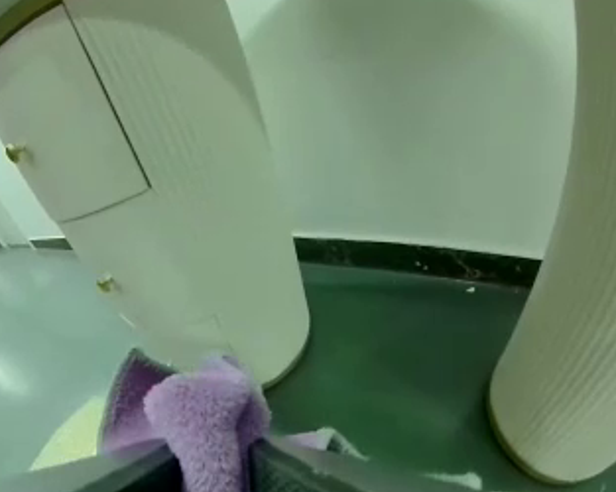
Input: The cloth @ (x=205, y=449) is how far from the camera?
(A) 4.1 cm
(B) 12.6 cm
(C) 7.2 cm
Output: C
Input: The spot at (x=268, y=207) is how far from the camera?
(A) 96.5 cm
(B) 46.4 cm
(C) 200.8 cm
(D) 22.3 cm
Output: B
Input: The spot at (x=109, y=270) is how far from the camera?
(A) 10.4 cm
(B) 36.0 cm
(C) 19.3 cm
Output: B
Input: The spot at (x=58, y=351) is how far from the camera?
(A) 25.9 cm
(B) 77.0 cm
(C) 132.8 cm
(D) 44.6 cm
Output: B
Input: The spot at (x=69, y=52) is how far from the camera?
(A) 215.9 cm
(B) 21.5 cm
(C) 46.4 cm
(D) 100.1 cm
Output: B
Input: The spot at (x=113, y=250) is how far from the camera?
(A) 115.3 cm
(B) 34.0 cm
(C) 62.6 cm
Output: B
